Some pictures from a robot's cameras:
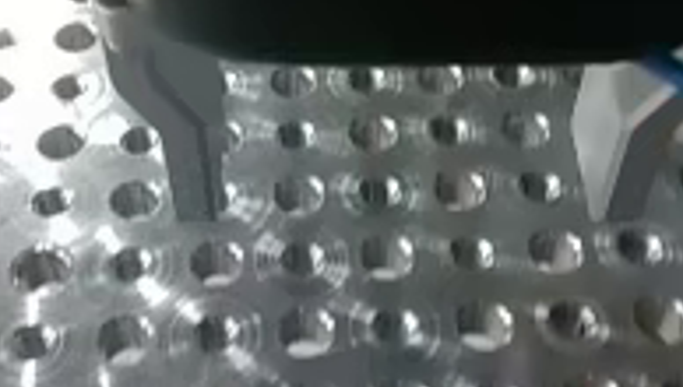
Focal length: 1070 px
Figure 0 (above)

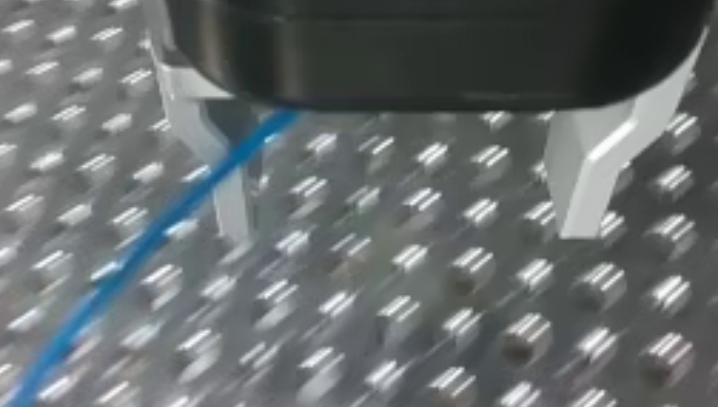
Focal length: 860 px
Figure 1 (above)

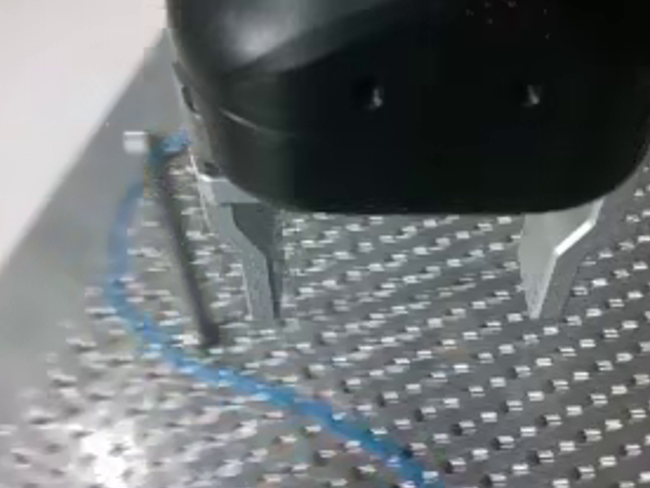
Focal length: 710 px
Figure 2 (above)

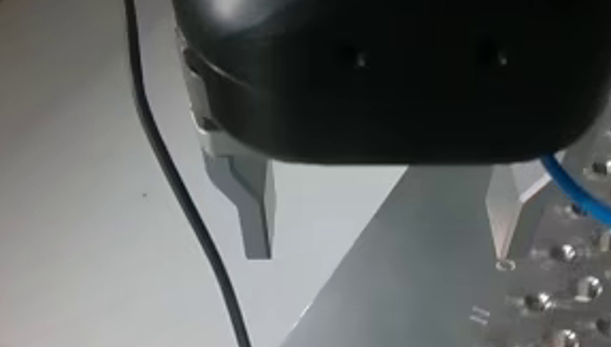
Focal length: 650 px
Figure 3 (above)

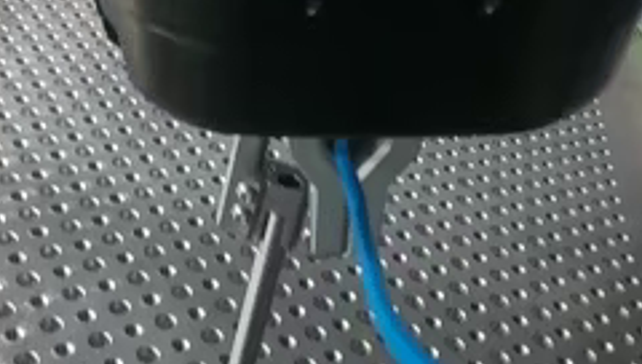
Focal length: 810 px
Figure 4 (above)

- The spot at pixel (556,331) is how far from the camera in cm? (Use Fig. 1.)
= 18.7
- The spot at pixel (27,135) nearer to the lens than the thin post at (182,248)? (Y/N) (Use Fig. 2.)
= N
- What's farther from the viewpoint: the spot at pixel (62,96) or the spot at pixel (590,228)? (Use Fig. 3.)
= spot at pixel (62,96)
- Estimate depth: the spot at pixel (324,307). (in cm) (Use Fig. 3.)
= 19.8
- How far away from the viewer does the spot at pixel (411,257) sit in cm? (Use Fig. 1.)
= 19.9
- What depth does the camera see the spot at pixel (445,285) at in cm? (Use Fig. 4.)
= 39.3
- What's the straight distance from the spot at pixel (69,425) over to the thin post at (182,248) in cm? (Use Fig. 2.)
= 11.8
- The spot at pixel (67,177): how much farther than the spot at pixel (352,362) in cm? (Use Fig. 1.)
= 3.4
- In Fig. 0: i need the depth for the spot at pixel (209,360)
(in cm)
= 16.6
